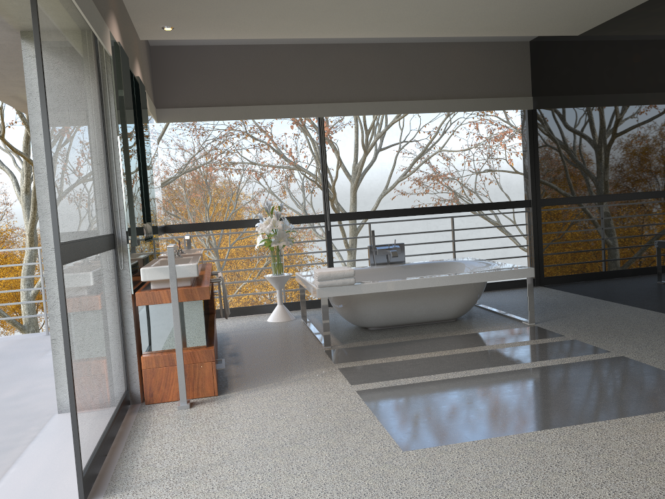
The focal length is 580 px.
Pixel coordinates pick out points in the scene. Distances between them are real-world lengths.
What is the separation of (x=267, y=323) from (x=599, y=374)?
3.31m

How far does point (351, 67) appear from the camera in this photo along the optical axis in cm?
658

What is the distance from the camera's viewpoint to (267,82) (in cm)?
640

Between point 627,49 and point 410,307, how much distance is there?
124 inches

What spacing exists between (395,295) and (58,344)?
272 cm

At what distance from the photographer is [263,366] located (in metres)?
4.33

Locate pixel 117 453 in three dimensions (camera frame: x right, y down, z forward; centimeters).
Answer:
(-107, 105, 288)

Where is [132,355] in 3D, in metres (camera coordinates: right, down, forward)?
(-1.26, 0.70, 3.61)

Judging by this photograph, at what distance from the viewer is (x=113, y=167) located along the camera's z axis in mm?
3536

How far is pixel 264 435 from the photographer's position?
2.98 metres

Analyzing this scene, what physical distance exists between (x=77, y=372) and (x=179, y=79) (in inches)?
145

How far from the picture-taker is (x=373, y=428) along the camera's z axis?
2.98m

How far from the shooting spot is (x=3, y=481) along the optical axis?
264cm

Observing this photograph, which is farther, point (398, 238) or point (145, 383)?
point (398, 238)

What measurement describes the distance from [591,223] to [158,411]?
477cm

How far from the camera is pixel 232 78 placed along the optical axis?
633 cm

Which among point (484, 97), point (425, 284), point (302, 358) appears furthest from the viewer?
point (484, 97)

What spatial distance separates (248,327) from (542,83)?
4413mm

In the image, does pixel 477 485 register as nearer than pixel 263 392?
Yes

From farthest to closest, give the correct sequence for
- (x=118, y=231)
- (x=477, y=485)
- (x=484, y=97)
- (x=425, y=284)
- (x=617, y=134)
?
1. (x=484, y=97)
2. (x=617, y=134)
3. (x=425, y=284)
4. (x=118, y=231)
5. (x=477, y=485)

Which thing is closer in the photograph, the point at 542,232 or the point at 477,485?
the point at 477,485

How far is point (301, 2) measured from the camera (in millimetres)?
4555

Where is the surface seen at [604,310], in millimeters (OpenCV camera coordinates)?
(2597, 635, 5502)
